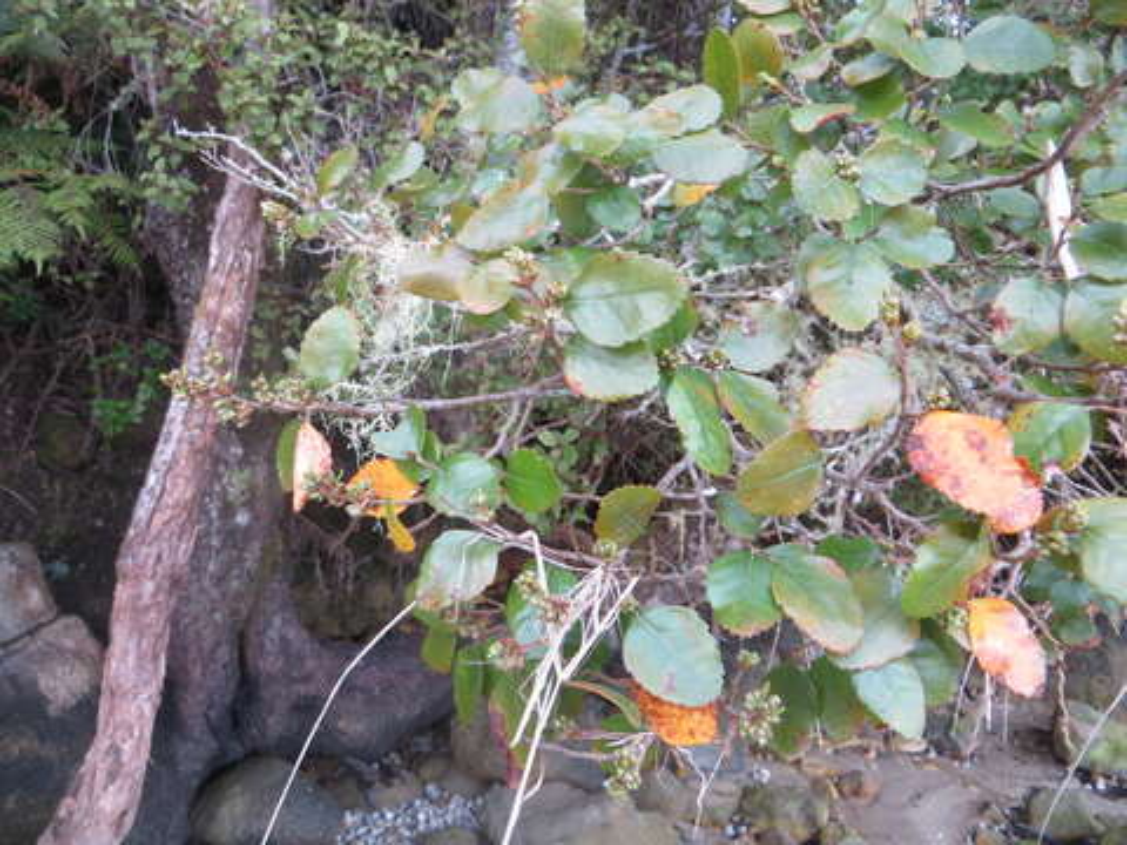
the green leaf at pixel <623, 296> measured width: 4 centimeters.
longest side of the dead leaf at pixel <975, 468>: 7 centimeters.
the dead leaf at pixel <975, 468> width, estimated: 4 centimeters.
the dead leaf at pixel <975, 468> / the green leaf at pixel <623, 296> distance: 19 centimeters.
